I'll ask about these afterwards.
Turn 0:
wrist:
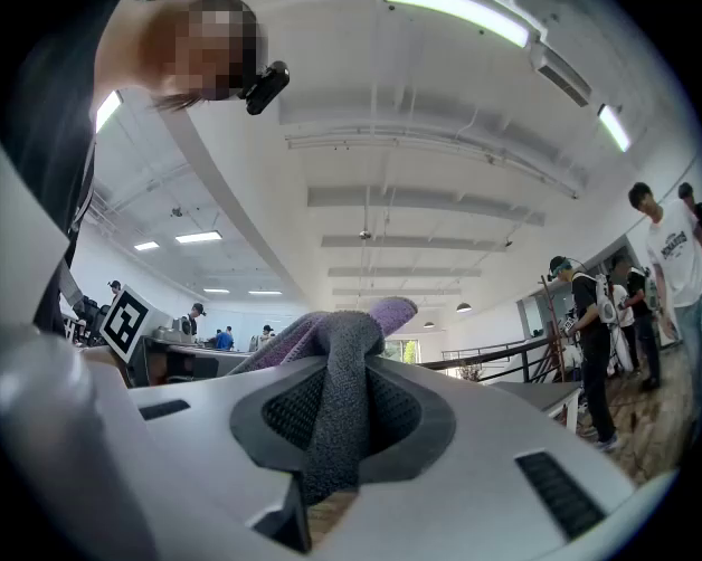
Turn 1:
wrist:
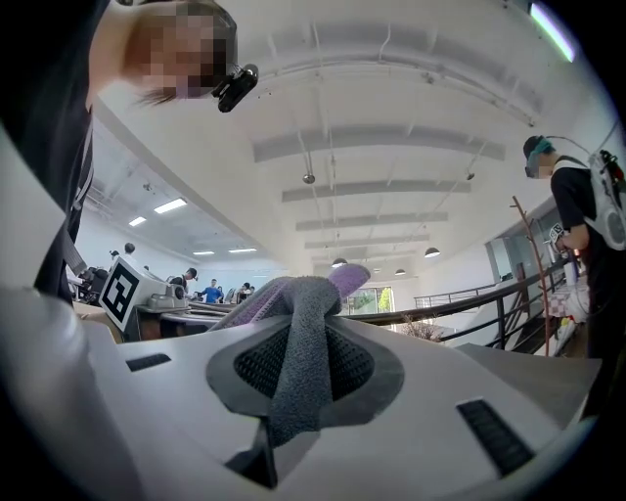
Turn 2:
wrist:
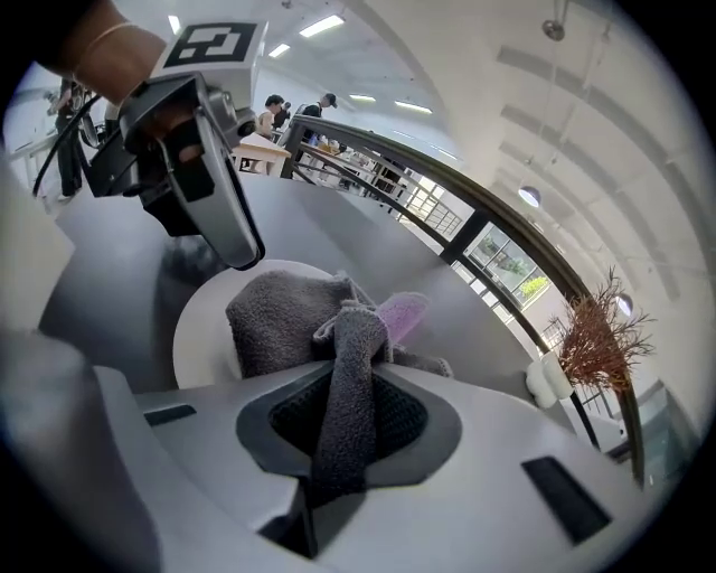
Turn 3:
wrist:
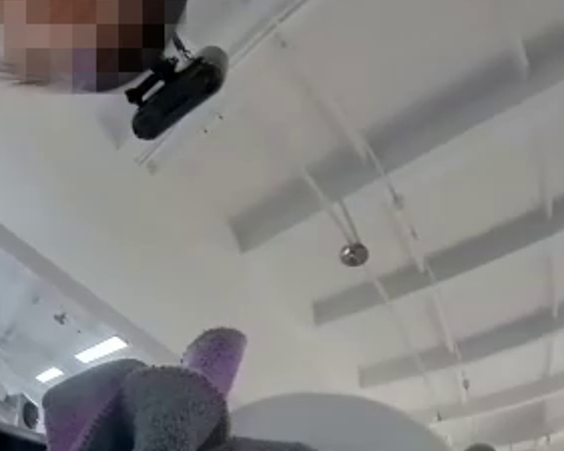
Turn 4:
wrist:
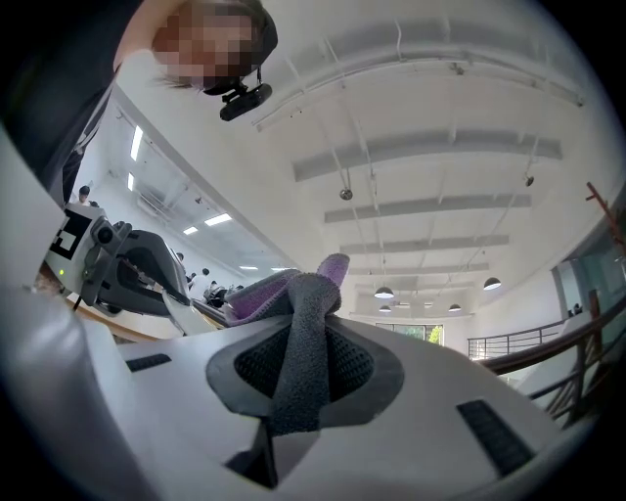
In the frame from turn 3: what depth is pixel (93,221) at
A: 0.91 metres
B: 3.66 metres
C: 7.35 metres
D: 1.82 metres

D

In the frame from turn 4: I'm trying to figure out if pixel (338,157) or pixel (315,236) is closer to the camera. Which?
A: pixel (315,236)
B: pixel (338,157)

B

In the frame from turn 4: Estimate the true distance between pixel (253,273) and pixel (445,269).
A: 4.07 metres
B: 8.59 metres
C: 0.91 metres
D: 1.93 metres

B

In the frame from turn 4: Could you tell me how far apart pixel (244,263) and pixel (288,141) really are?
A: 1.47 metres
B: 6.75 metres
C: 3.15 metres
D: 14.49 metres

B

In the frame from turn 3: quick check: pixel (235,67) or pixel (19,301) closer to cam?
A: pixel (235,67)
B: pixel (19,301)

A

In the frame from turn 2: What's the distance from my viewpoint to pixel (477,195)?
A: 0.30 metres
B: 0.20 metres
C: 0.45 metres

C

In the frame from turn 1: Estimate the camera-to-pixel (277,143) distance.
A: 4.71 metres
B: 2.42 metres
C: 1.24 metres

B

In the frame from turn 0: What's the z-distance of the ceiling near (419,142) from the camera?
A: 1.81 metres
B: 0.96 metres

A

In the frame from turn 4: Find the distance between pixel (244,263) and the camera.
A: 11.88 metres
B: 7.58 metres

B

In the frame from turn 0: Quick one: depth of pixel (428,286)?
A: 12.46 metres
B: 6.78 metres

B

